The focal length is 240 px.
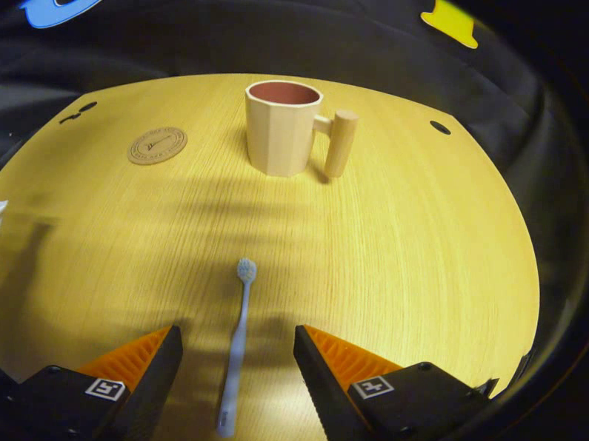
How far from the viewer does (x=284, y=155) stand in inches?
9.35

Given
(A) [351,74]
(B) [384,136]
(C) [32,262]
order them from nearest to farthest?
(C) [32,262]
(B) [384,136]
(A) [351,74]

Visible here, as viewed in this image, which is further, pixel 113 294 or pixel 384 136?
pixel 384 136

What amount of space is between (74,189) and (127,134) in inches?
5.56

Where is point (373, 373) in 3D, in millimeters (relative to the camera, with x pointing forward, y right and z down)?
(85, 43, 78)

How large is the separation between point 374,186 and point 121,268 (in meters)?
0.289

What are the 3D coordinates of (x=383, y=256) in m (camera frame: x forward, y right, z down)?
(0.217, 0.088, 0.038)

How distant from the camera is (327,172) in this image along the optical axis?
24.1 cm

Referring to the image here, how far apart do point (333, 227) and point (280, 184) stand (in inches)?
3.06

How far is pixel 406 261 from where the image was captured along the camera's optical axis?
0.217m

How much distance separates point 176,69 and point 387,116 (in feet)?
1.657

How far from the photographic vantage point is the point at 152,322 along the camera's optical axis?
5.87 inches

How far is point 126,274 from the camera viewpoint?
0.552 ft

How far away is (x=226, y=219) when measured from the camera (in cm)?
21.8

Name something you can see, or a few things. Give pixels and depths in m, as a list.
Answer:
- beige cup (282,129): 0.210 m
- grey toothbrush (238,345): 0.151 m
- round cork coaster (158,146): 0.274 m

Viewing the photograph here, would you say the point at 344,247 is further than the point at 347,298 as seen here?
Yes

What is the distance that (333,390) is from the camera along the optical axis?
0.074m

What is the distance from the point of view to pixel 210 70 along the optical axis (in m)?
0.447
